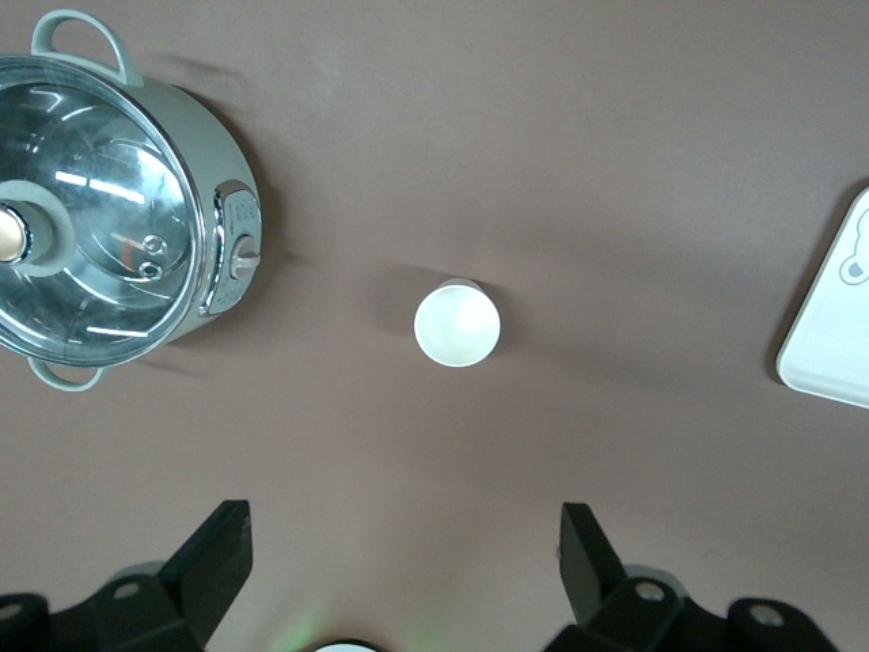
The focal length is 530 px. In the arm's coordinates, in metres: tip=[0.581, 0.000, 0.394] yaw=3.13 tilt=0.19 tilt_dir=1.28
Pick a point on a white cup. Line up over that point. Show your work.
White cup: pixel (456, 325)
Where the gripper would land: (445, 305)
Error right in the picture ≈ 0.010 m
Error up in the picture ≈ -0.019 m
Picture right, in the arm's axes = (cos(yaw), sin(yaw)) = (cos(3.13), sin(3.13)) = (-1.000, 0.012)
Picture up, in the arm's axes = (-sin(yaw), cos(yaw)) = (-0.012, -1.000)
Move = error right × picture right + error up × picture up = 0.010 × (-1.000, 0.012) + (-0.019) × (-0.012, -1.000) = (-0.010, 0.019) m
Target = tip + move = (0.581, 0.000) + (-0.010, 0.019) = (0.571, 0.019) m
Distance to move = √((-0.010)² + 0.019²) = 0.021 m
Lined up before the move (within 0.02 m)? 0.021 ≥ 0.02, so no
